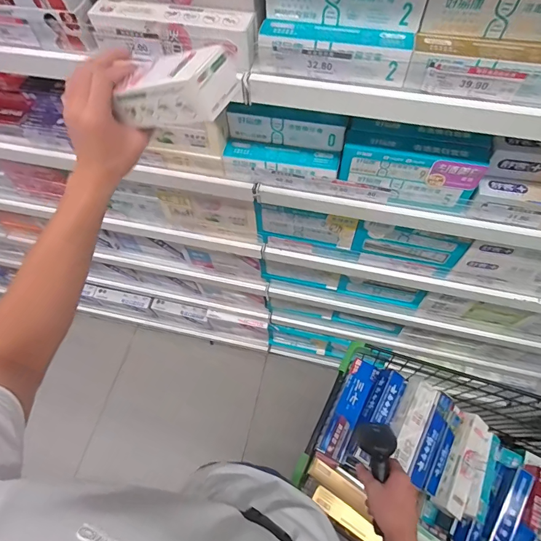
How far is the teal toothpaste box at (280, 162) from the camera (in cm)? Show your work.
Edge pixels: (222, 157), (337, 172)
Actual size ~ 21.5 cm
Size in the image = sqrt((337 - 222)**2 + (172 - 157)**2) = 116 px
Focal length ~ 370 px
Depth = focal length * actual size / size in the image = 370 * 21.5 / 116 = 68.6 cm
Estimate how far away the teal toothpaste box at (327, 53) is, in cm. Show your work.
Edge pixels: (258, 45), (410, 60)
Actual size ~ 19.8 cm
Size in the image = sqrt((410 - 258)**2 + (60 - 45)**2) = 153 px
Depth = focal length * actual size / size in the image = 370 * 19.8 / 153 = 47.9 cm
